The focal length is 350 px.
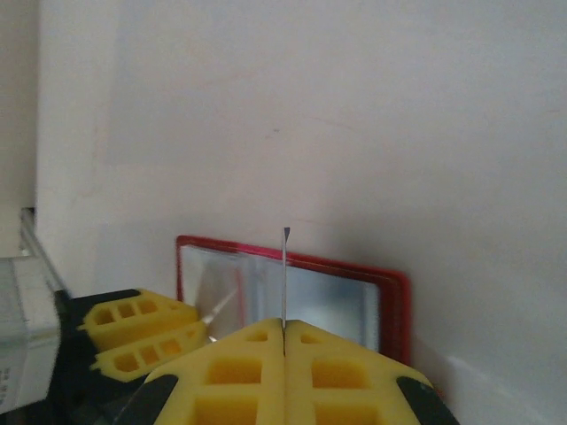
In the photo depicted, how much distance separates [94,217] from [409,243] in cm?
32.9

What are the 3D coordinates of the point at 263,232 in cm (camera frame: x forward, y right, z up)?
(18.6, -1.0, -1.1)

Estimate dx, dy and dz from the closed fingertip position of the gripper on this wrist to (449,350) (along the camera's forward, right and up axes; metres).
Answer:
(0.031, 0.059, -0.016)

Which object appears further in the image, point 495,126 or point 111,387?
point 111,387

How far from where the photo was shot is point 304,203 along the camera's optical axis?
6.54 inches

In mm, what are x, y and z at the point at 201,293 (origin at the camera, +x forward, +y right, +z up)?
(229, -53, -53)

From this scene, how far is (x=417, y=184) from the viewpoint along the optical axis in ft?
0.422

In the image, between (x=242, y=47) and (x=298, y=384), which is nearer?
(x=298, y=384)

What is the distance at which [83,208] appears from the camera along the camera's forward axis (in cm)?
37.7

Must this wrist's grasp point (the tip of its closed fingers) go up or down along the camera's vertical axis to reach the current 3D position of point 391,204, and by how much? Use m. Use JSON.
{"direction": "up", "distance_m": 0.037}

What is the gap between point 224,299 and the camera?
0.212 metres

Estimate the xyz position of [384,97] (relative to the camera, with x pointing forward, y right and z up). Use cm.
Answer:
(13.5, 4.0, 4.5)

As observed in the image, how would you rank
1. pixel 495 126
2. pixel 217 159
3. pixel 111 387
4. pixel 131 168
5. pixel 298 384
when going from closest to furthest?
pixel 298 384, pixel 495 126, pixel 111 387, pixel 217 159, pixel 131 168

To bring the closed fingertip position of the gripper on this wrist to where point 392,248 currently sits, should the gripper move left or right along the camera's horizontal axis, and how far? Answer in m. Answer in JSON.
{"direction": "right", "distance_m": 0.042}

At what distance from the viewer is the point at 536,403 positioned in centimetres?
10.8

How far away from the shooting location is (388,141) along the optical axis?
0.444 ft

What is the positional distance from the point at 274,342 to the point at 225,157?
14.3 centimetres

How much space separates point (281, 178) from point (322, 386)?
0.115 metres

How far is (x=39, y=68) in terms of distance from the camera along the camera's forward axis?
0.450m

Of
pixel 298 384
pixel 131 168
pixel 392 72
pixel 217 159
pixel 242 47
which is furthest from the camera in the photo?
pixel 131 168

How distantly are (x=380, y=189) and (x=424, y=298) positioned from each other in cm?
4.5

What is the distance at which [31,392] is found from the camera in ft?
0.423

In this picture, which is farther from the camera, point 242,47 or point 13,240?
point 13,240

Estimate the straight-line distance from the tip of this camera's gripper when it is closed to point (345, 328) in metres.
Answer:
0.070

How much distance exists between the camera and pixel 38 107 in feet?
1.550

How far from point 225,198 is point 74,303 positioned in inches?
3.84

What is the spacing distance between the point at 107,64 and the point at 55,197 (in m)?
0.229
